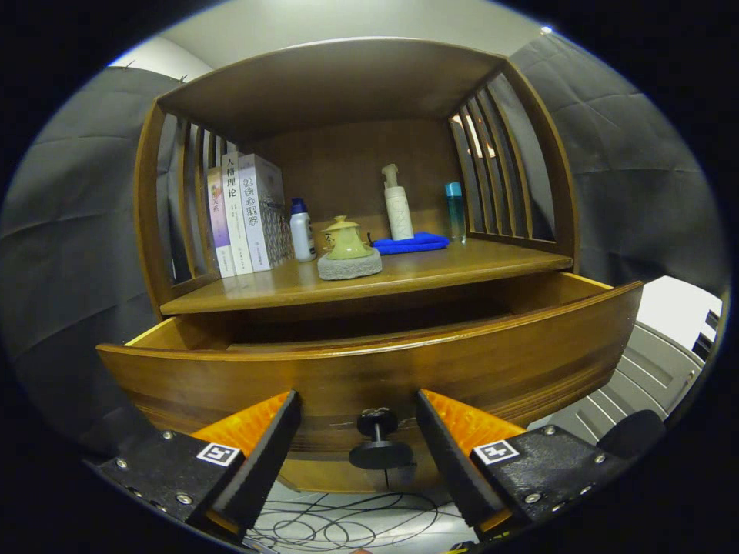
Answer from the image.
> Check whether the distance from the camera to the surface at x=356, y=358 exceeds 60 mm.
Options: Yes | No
Yes
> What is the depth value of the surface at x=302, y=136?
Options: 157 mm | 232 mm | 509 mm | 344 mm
509 mm
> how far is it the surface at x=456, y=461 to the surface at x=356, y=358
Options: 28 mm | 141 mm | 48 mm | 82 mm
82 mm
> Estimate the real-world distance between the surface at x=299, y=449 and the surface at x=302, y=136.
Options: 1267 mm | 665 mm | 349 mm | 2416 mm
665 mm
